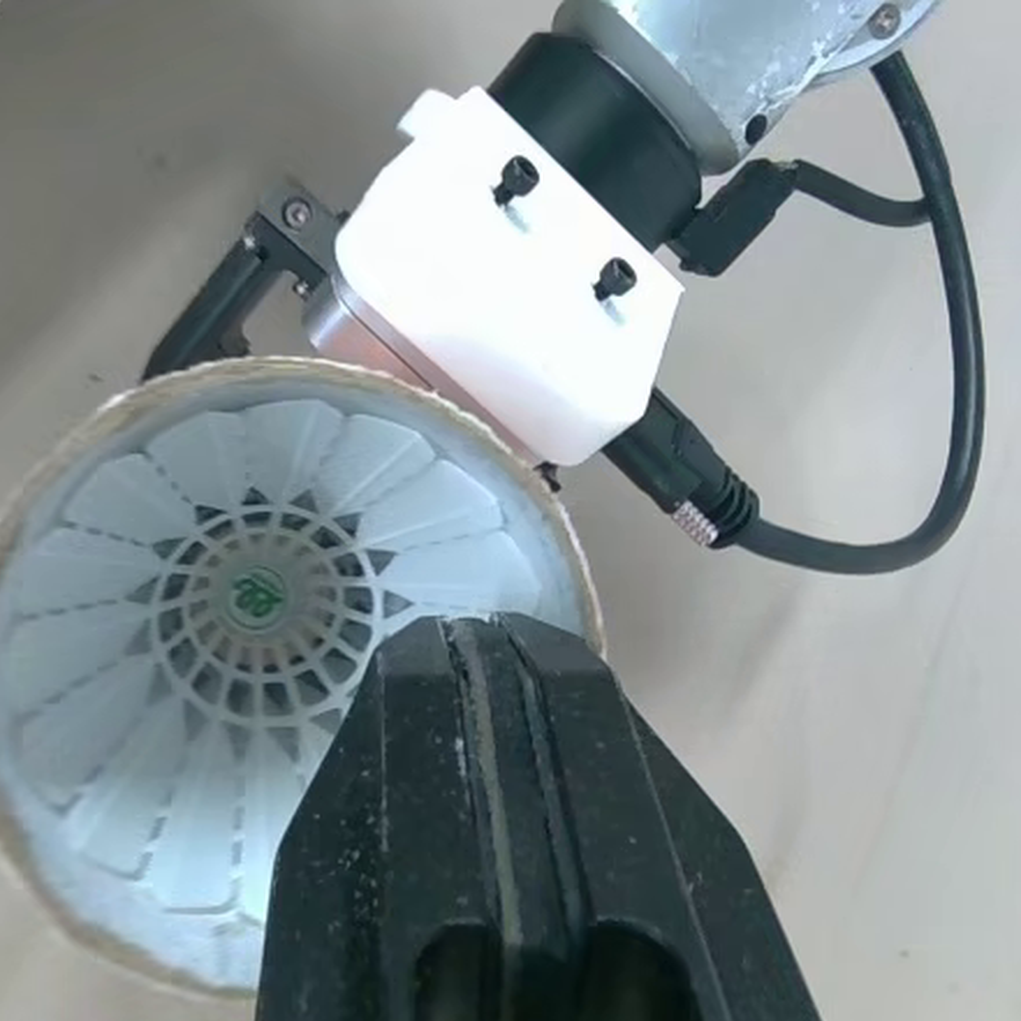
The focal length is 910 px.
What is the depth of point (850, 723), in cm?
29.5
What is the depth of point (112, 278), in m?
0.238
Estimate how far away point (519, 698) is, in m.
0.073
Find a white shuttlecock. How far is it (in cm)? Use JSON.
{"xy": [179, 600], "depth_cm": 12.7}
